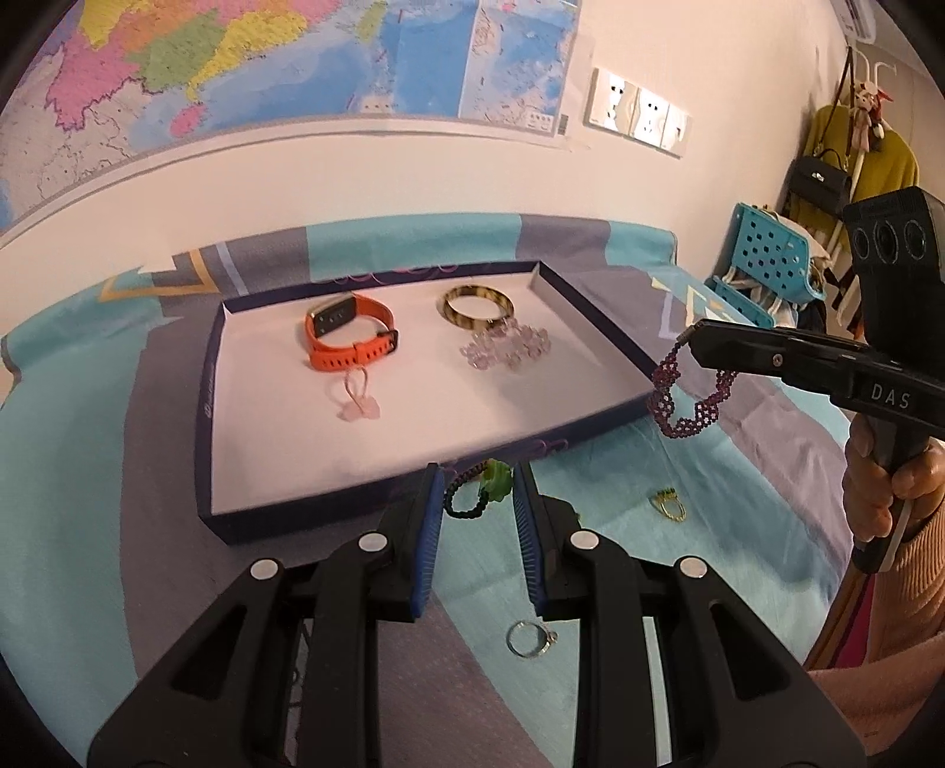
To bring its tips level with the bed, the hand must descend 2 inches.
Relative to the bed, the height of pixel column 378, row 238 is 1 inch.
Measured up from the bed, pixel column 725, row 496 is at 0 inches.
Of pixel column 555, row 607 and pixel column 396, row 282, pixel column 396, row 282 is lower.
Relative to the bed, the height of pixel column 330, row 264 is 0 inches.
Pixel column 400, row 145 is 5 inches above the bed.
